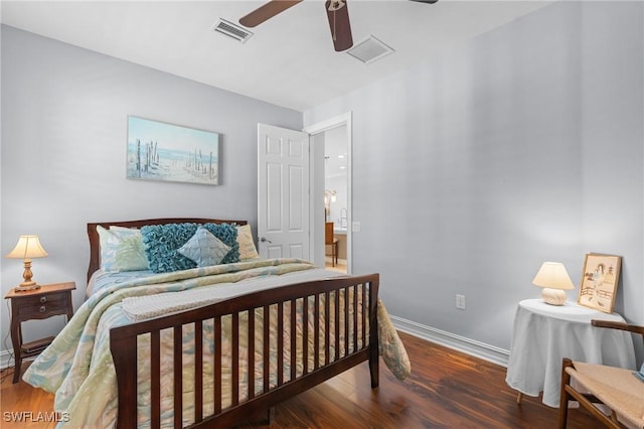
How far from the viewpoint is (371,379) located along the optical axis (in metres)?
2.02

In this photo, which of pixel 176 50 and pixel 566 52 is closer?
pixel 566 52

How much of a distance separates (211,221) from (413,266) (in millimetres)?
2254

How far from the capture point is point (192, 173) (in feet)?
10.8

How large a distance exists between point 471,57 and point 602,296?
2.05 metres

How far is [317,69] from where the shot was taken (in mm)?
3066

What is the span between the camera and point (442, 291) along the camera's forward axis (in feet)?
9.12

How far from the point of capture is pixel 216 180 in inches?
137

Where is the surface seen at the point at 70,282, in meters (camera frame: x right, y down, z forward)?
(-2.11, 0.57, 2.51)

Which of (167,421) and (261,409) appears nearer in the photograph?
(167,421)

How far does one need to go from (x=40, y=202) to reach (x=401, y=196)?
10.6 feet

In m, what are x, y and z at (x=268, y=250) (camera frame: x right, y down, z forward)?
(-0.67, 0.45, 3.72)

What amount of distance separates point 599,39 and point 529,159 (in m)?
0.82

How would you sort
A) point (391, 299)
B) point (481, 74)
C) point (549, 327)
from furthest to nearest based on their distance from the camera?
point (391, 299) > point (481, 74) > point (549, 327)

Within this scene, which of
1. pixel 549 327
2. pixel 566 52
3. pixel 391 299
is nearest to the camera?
pixel 549 327

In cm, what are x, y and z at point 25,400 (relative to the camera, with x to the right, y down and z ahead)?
(-188, 118, 189)

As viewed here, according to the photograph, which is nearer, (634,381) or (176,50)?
(634,381)

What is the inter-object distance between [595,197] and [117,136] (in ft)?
12.8

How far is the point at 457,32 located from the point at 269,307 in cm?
258

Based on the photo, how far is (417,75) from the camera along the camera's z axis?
117 inches

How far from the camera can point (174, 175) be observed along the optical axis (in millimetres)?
3172

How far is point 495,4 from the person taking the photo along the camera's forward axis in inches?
84.2

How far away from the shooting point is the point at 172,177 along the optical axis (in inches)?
124
